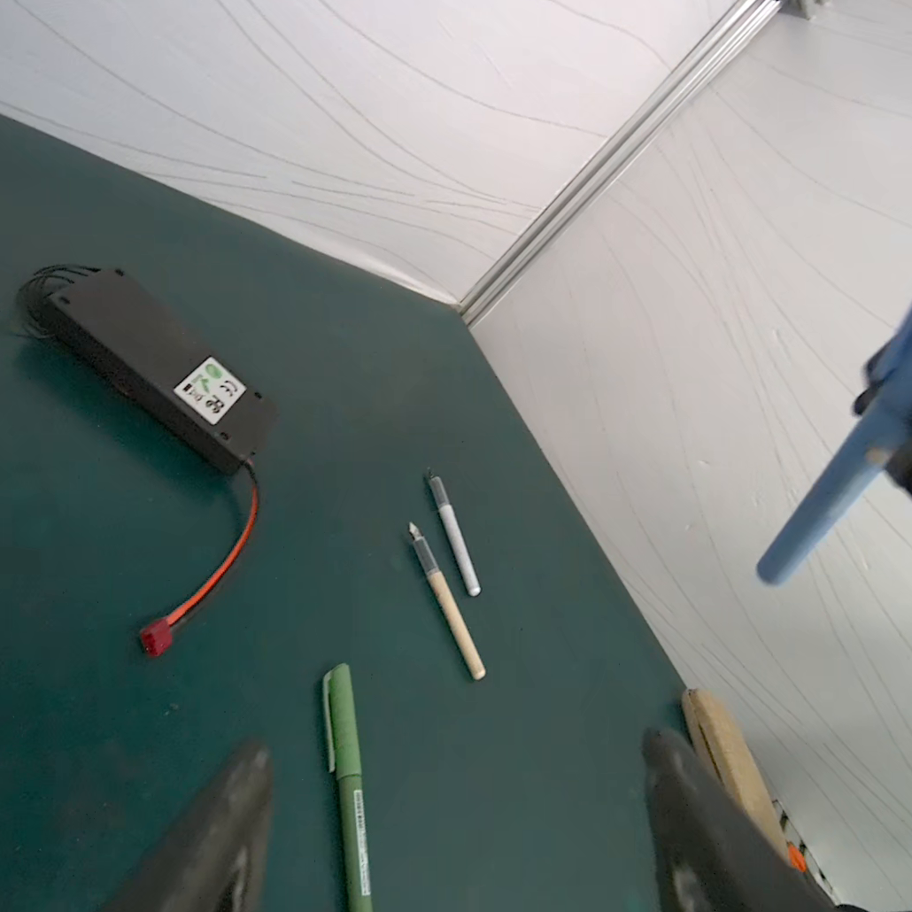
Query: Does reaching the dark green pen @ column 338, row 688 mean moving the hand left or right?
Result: left
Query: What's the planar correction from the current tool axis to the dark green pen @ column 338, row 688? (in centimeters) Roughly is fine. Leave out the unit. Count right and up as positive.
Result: [-6, -19]
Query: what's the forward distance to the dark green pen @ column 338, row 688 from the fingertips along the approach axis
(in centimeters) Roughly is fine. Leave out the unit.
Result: 18
